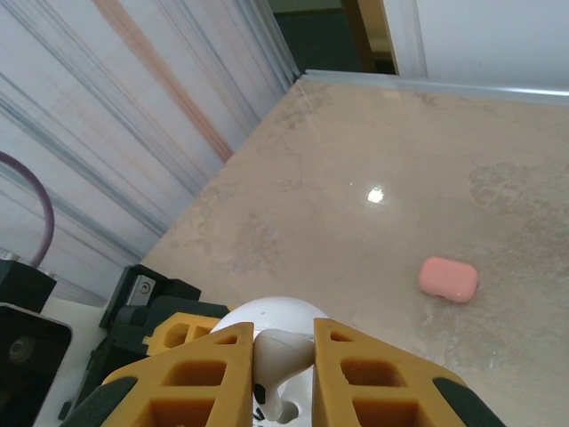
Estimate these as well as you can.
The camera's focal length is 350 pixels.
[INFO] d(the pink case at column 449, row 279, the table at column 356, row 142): 299 mm
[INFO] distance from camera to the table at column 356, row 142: 608 mm
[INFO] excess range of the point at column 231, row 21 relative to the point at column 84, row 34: 163 mm
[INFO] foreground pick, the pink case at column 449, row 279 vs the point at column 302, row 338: the point at column 302, row 338
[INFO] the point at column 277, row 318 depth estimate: 112 mm
